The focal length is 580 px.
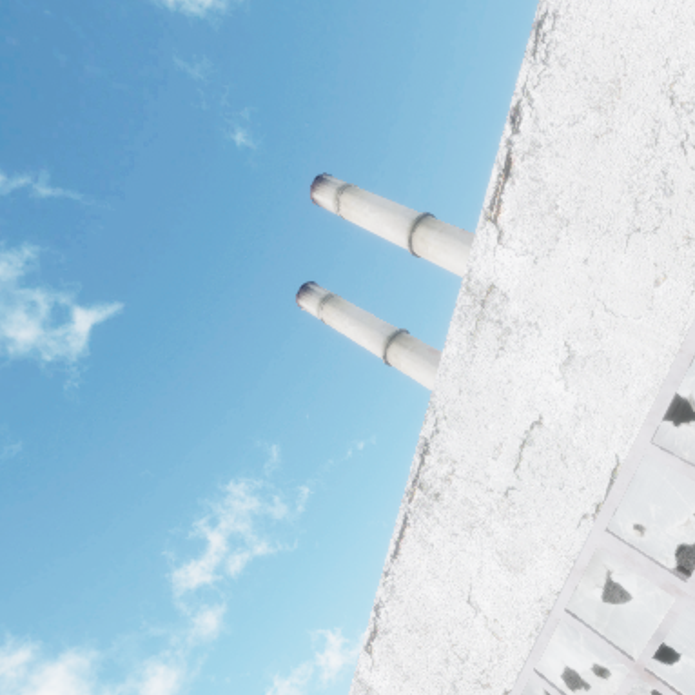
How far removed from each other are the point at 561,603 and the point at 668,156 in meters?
5.48

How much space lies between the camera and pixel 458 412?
309 inches

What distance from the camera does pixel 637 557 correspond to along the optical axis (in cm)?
620

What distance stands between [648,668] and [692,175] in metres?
5.72

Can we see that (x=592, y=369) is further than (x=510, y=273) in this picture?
No

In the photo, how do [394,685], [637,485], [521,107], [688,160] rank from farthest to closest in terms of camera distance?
[637,485]
[394,685]
[521,107]
[688,160]

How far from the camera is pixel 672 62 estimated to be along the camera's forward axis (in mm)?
5376

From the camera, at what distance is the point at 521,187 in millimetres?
6687

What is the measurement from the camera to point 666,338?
5663 millimetres

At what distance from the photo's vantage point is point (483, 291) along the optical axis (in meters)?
7.26

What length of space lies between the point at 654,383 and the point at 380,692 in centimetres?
799

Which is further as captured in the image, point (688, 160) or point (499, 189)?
point (499, 189)

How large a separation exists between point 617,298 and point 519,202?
161 centimetres

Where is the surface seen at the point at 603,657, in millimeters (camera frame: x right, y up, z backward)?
(12249, -14826, -24673)

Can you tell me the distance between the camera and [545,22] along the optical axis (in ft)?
20.5

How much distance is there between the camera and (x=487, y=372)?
7391mm

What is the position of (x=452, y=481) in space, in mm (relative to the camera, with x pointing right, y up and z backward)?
(1556, -1958, -8101)

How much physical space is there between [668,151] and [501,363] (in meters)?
2.94

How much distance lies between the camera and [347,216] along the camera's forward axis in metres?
36.5

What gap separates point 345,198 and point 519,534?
101ft

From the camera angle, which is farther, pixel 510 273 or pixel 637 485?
pixel 637 485

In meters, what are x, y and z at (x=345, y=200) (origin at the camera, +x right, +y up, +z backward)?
(0.24, 8.43, -36.08)

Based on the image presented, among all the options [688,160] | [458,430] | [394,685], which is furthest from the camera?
[394,685]
